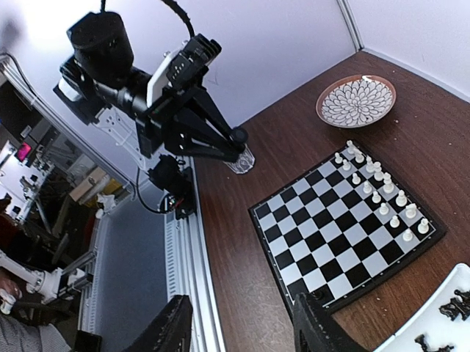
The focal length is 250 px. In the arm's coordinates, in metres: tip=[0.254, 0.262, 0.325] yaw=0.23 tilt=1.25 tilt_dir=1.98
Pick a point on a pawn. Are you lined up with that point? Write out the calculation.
Pawn: at (423, 227)
Where the gripper would land, going straight down: (344, 343)
Gap right in the picture ≈ 0.163 m
Gap up in the picture ≈ 0.129 m
Picture right, in the arm's axes = (cos(yaw), sin(yaw)) = (cos(0.23), sin(0.23)) = (0.974, 0.228)
Picture up, in the arm's axes = (-sin(yaw), cos(yaw)) = (-0.228, 0.974)
Move = gap right * picture right + gap up * picture up = 0.163 * (0.974, 0.228) + 0.129 * (-0.228, 0.974) = (0.129, 0.163) m
Goal = tip + move = (0.254, 0.262) + (0.129, 0.163) = (0.383, 0.425) m
Distance to move = sqrt(0.129^2 + 0.163^2) = 0.208 m
Lined up (within 0.02 m)? 0.208 >= 0.02, so no
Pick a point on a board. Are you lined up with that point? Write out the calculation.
Board: at (332, 248)
Where the gripper would land, going straight down: (344, 343)
Gap right in the picture ≈ 0.011 m, after correcting for the viewing angle (in raw pixels, the point is left of the landing spot)
Gap up in the picture ≈ 0.157 m
Picture right, in the arm's axes = (cos(yaw), sin(yaw)) = (cos(0.23), sin(0.23)) = (0.974, 0.228)
Picture up, in the arm's axes = (-sin(yaw), cos(yaw)) = (-0.228, 0.974)
Move = gap right * picture right + gap up * picture up = 0.011 * (0.974, 0.228) + 0.157 * (-0.228, 0.974) = (-0.025, 0.155) m
Goal = tip + move = (0.254, 0.262) + (-0.025, 0.155) = (0.229, 0.417) m
Distance to move = sqrt((-0.025)^2 + 0.155^2) = 0.157 m
Lined up (within 0.02 m)? 0.157 >= 0.02, so no
